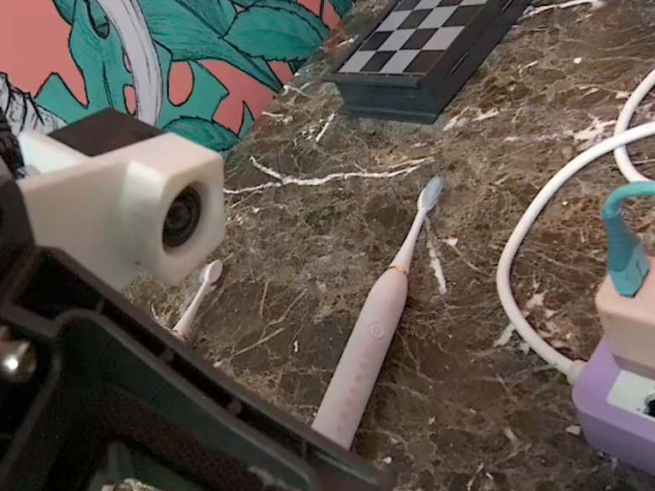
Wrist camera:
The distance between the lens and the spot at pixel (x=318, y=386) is 35.6 centimeters.
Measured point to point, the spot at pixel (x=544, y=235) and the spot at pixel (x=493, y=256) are 3.1 centimeters apart.
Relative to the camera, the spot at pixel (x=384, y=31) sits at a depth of 54.7 centimeters.
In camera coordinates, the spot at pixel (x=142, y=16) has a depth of 60.9 centimeters.
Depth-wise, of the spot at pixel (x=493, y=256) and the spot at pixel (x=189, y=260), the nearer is the spot at pixel (x=189, y=260).
